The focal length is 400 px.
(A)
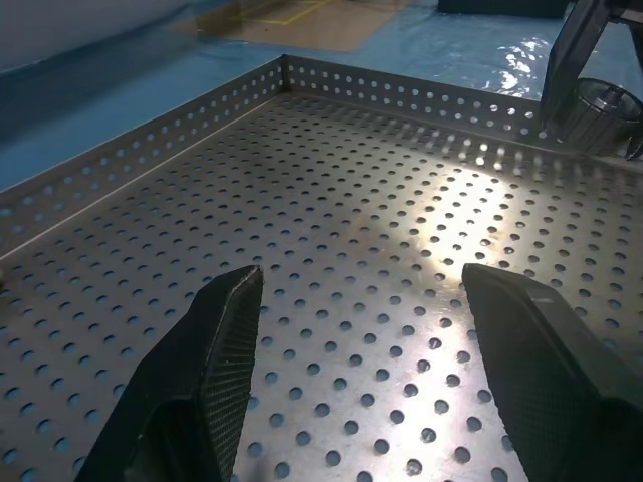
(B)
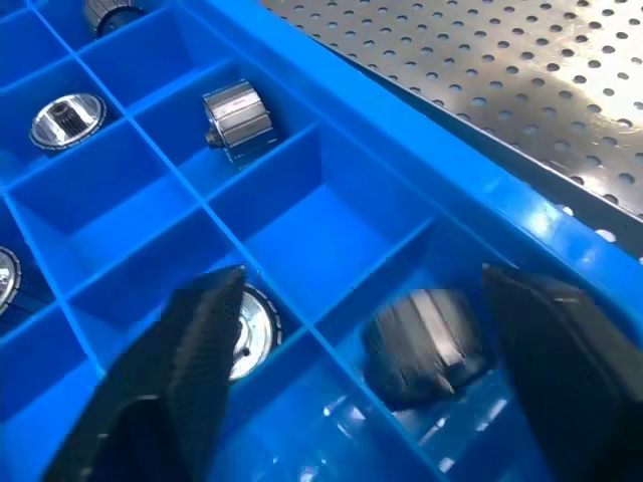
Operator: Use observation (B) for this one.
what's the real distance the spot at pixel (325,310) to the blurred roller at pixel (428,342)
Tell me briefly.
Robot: Close to 3.0cm.
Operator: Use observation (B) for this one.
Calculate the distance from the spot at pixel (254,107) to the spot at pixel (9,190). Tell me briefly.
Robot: Approximately 9.9cm.
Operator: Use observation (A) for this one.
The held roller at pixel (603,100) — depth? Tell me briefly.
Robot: Roughly 29.7cm from the viewpoint.
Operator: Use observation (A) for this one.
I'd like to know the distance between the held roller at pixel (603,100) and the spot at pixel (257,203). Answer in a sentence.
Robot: It comes to 27.5cm.
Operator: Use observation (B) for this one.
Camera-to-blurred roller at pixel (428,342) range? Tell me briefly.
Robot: 10.7cm or so.
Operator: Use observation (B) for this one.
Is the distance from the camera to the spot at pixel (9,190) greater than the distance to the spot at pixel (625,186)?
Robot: no
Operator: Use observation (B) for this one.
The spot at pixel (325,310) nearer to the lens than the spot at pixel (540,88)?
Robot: yes
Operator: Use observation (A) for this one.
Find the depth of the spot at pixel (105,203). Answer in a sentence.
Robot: The spot at pixel (105,203) sits about 31.3cm away.
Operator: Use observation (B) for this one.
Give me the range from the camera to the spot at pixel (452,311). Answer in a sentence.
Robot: It's about 11.2cm away.
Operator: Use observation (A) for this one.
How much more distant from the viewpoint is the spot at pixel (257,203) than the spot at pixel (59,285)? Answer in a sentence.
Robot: It's 5.6cm farther away.
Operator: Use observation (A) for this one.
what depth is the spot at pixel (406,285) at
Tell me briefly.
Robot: Estimated at 23.8cm.
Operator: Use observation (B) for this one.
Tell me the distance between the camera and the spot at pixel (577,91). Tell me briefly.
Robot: 21.4cm or so.
